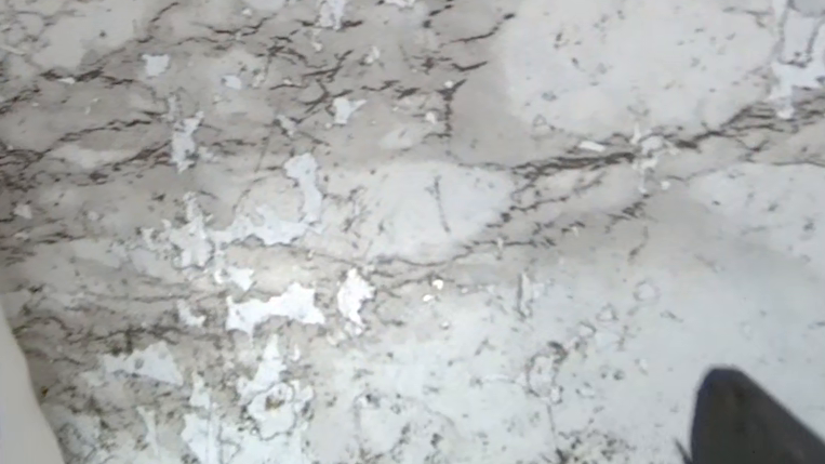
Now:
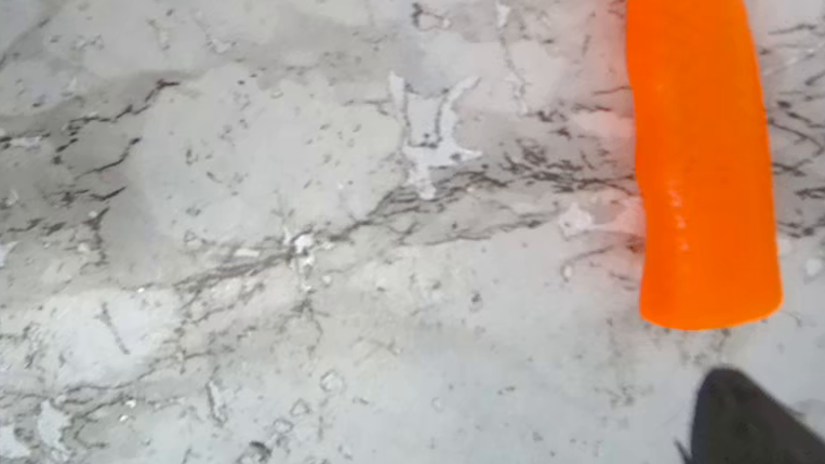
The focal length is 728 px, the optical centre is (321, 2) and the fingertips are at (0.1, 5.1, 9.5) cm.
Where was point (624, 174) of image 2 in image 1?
out of view
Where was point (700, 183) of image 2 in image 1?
out of view
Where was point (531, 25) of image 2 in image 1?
out of view
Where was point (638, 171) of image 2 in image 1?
out of view
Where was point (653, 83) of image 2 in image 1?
out of view
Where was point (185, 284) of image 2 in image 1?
[523, 169]
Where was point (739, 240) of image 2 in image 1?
out of view
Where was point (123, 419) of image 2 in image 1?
[427, 298]
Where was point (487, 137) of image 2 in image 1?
out of view
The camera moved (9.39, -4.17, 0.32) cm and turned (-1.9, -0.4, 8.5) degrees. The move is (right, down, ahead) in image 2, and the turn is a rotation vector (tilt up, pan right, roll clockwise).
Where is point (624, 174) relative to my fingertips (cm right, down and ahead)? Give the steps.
Match in image 1: out of view, so can't triangulate
Estimated depth ≈ 17.6 cm
Right of the camera ≈ 7.3 cm
Down from the camera ≈ 3.9 cm
From the fingertips = (right, down, depth) - fingertips = (7.3, 3.9, 17.6) - (0.1, 5.1, 9.5) = (7.2, -1.2, 8.1) cm
Would closing now pinch that exact spot? no
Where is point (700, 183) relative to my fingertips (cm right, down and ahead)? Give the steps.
Match in image 1: out of view, so can't triangulate
Estimated depth ≈ 15.6 cm
Right of the camera ≈ 8.1 cm
Down from the camera ≈ 3.6 cm
From the fingertips = (right, down, depth) - fingertips = (8.1, 3.6, 15.6) - (0.1, 5.1, 9.5) = (8.0, -1.5, 6.1) cm
Would closing now pinch that exact spot? no
